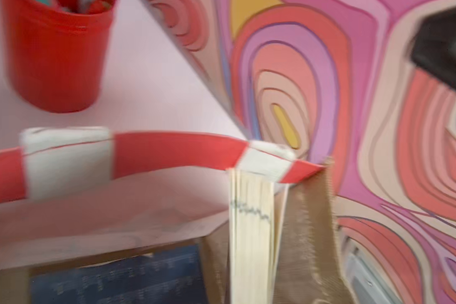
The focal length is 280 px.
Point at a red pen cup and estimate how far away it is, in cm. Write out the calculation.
Position in the image: (57, 43)
Edges: (3, 24), (113, 11)
Apparent span = √((113 − 3)² + (24 − 11)²) = 111 px
Physical span ≈ 11.2 cm
Distance = focal length × physical span / apparent span = 280 × 11.2 / 111 = 28.3 cm
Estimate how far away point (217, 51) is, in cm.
55.3
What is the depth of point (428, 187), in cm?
44.5
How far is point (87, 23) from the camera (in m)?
0.269
